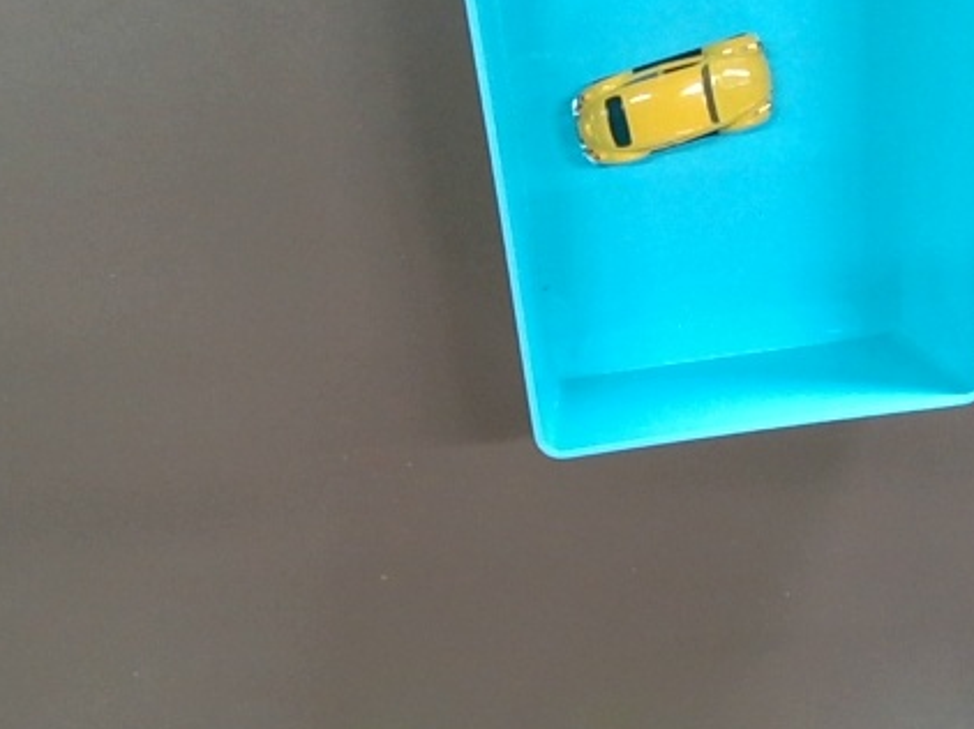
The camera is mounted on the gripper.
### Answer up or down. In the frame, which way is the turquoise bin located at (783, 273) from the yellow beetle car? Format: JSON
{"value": "down"}

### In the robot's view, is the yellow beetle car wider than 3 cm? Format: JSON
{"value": true}

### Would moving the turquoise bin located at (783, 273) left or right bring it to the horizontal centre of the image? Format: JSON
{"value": "left"}

